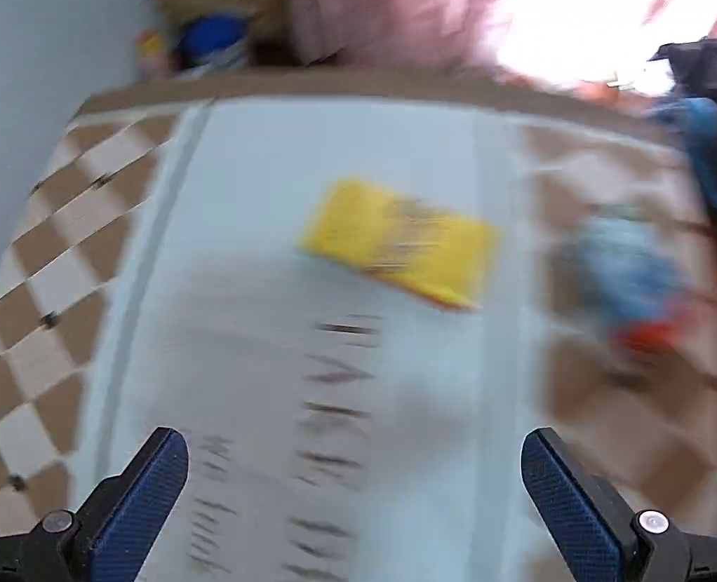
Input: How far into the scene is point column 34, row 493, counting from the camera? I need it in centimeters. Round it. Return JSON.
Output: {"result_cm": 20}
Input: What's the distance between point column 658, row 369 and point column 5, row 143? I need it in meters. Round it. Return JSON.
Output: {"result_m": 0.85}
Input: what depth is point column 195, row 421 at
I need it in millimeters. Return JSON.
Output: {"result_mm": 220}
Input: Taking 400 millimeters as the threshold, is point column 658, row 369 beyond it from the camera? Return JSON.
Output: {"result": false}
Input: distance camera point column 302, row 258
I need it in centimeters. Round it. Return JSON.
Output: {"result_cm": 26}
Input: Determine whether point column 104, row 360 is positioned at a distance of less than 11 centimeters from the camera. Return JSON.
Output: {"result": false}
